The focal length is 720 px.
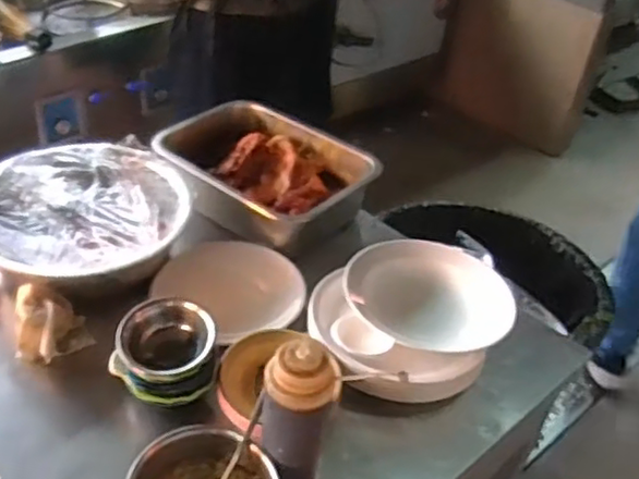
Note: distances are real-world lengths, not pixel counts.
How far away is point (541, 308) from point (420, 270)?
2.573 feet

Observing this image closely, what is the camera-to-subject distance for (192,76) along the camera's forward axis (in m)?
1.83

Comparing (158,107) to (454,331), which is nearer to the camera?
(454,331)

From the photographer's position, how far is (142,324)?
2.969ft

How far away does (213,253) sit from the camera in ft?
4.01

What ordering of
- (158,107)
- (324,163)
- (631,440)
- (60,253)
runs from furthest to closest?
(158,107) > (631,440) > (324,163) > (60,253)

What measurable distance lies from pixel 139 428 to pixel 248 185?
1.654 ft

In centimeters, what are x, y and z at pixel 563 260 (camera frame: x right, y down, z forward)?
(57.2, 5.2, 175.9)

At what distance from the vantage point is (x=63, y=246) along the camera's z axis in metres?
1.07

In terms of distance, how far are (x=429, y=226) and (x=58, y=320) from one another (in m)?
1.08

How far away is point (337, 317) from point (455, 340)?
165 millimetres

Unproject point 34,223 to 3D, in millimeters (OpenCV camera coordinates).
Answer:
(-449, -25, 1092)

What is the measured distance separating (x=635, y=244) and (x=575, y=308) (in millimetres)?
323

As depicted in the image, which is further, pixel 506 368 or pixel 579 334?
pixel 579 334

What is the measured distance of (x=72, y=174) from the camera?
1.20m

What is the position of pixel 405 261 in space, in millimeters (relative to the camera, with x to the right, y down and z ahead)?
(129, 35, 1108)

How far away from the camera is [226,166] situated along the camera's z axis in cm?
131.3

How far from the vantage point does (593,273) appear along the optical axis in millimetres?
1676

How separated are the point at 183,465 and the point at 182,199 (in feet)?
1.61

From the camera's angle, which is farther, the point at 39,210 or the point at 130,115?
the point at 130,115

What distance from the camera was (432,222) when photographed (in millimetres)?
1808

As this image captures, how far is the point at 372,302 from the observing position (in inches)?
41.42

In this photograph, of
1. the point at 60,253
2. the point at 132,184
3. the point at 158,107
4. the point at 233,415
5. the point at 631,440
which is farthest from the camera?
the point at 158,107
